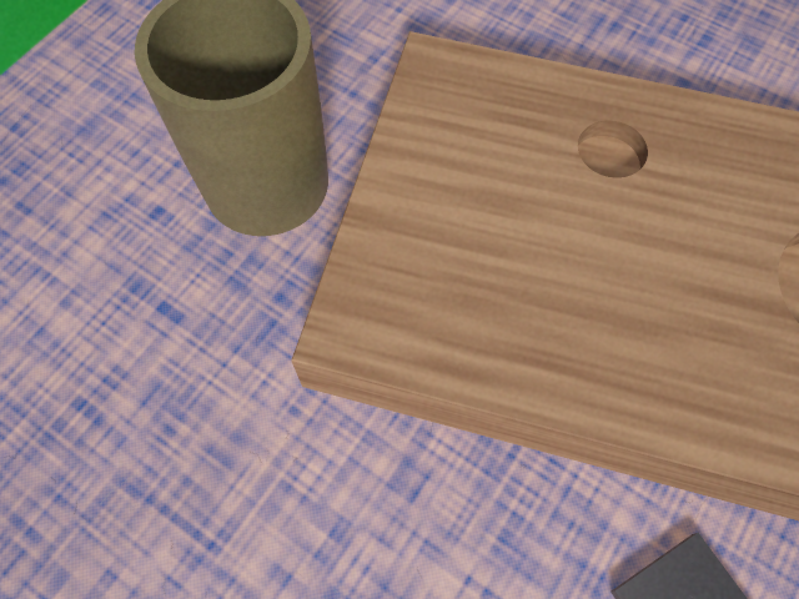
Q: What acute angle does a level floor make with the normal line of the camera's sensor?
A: about 66 degrees
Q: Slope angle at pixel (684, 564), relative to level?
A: about 0 degrees
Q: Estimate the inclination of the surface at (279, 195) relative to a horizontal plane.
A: about 88 degrees
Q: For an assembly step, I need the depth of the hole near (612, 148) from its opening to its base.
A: about 0.009 meters
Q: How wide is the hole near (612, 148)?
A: about 0.024 meters
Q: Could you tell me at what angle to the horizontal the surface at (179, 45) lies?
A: about 90 degrees
